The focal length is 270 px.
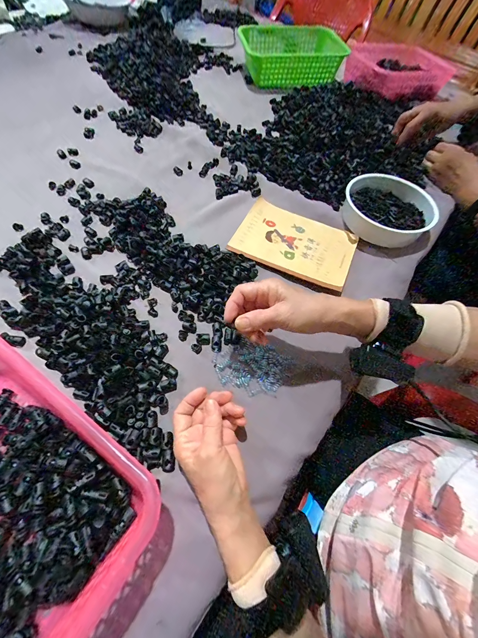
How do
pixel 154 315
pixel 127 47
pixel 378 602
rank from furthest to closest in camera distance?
pixel 127 47 → pixel 154 315 → pixel 378 602

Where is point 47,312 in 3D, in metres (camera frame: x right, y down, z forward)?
(-0.270, -0.009, 0.377)

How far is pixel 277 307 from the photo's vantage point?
295 millimetres

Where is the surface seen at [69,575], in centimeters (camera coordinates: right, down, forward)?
(-15.3, 23.2, 24.2)

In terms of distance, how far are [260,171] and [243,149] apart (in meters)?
0.082

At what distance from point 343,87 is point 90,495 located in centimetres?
105.2

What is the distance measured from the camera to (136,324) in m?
0.379

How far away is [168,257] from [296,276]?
0.211 m

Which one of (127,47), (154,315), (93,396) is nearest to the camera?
(93,396)

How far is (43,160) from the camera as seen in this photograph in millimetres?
575

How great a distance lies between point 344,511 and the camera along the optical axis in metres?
0.320

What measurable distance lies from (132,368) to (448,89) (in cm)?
133.1

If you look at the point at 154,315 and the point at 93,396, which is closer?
the point at 93,396

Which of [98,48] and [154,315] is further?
[98,48]

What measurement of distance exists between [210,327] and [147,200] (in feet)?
0.937

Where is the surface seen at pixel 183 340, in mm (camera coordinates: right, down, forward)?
(-79, 30, 383)

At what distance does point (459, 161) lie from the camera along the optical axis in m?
0.563

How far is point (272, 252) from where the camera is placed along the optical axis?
18.53 inches

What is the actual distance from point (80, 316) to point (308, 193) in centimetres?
47.4

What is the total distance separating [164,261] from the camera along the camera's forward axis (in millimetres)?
432

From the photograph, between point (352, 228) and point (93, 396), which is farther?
point (352, 228)

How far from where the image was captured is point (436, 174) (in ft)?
1.941

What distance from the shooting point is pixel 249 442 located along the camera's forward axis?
324 mm
